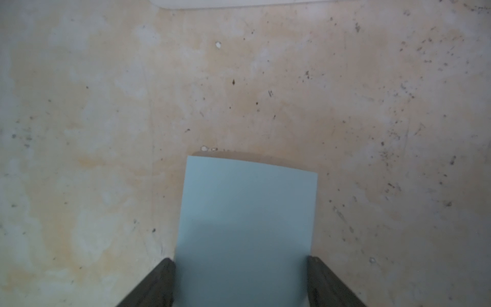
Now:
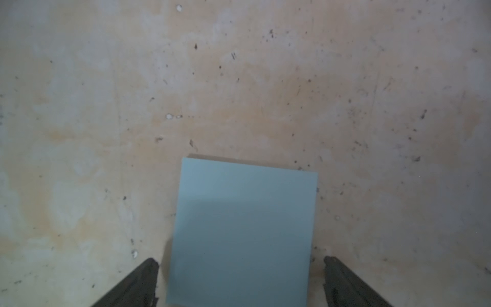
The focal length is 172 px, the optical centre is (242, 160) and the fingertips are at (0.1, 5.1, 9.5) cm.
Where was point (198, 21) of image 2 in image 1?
[237, 58]
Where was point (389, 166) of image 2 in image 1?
[422, 210]
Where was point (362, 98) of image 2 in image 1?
[394, 141]
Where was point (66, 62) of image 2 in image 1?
[102, 88]
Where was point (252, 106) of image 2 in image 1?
[288, 143]
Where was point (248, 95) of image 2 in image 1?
[283, 132]
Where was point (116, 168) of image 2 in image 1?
[147, 199]
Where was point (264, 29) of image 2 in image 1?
[300, 70]
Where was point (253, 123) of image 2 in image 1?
[288, 160]
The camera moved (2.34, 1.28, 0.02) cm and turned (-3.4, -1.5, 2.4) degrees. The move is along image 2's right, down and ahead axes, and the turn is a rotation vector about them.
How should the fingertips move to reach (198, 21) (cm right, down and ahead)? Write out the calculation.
In image 1: (237, 58)
Lens distortion: small
With the camera's turn undone = (237, 58) rotated by (3.4, 1.5, -2.4) degrees = (237, 44)
Shift in x = 237 - 198 = 39 px
Pixels from centre = 237 - 242 = -5 px
Depth = (focal length * move right - pixels from centre * move ahead) / shift = (172 * 2.34 - (-5) * 0.02) / 39 = (402.48 - (-0.1)) / 39 = 402.58 / 39 = 10.3 cm
Right of the camera ≈ -2.6 cm
Down from the camera ≈ -7.8 cm
From the fingertips = (right, down, depth) - fingertips = (-2.6, -7.8, 10.3) - (0.1, 5.1, 9.5) = (-2.7, -12.9, 0.8) cm
Between the fingers? no
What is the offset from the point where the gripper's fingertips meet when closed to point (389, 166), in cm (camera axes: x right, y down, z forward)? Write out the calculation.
In image 1: (422, 210)
Lens distortion: small
With the camera's turn undone = (422, 210) rotated by (3.4, 1.5, -2.4) degrees = (431, 193)
Shift in x = 431 - 389 = 42 px
Pixels from centre = 431 - 242 = 189 px
Depth = (focal length * move right - pixels from centre * move ahead) / shift = (172 * 2.34 - 189 * 0.02) / 42 = (402.48 - 3.78) / 42 = 398.7 / 42 = 9.5 cm
Right of the camera = (x - centre x) * depth / focal length = (389 - 242) * 9.5 / 172 = 8.1 cm
Down from the camera = (y - centre y) * depth / focal length = (166 - 160) * 9.5 / 172 = 0.3 cm
From the fingertips = (right, down, depth) - fingertips = (8.1, 0.3, 9.5) - (0.1, 5.1, 9.5) = (8.0, -4.8, 0.0) cm
Between the fingers? no
